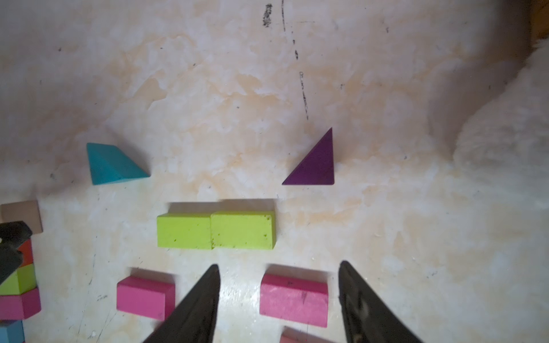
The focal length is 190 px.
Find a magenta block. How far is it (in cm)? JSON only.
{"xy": [294, 299], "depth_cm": 16.7}
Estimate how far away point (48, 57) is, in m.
0.241
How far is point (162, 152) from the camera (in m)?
0.210
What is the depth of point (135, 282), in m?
0.209
